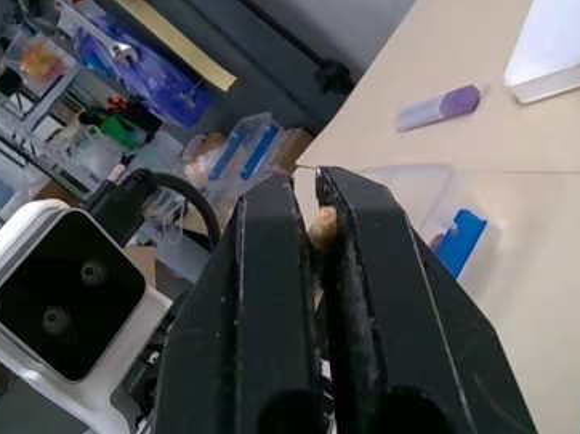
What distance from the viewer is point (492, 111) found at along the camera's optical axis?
586 millimetres

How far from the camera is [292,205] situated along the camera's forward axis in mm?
81

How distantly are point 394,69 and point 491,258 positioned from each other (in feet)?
1.421

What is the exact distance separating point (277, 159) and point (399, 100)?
26.65 inches

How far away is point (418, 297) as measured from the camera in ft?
0.226

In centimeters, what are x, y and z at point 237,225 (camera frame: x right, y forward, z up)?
(-0.7, 7.8, -0.1)

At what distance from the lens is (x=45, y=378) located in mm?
200

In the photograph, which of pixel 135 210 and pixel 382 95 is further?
pixel 382 95

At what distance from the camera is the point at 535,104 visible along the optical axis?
0.535 m

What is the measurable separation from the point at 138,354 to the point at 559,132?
39.5cm

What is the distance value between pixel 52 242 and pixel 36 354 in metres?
0.035

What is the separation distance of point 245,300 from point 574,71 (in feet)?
1.648

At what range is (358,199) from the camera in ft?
0.273

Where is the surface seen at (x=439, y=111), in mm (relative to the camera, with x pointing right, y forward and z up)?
(150, 634, 107)

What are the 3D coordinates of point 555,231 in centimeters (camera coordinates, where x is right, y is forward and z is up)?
(17.8, 43.1, -0.9)

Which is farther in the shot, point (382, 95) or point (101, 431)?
point (382, 95)

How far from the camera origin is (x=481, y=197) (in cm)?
51.8

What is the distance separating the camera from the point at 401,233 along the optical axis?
77 mm

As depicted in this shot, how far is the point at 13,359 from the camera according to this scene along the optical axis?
0.641ft

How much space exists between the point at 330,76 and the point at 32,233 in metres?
1.136
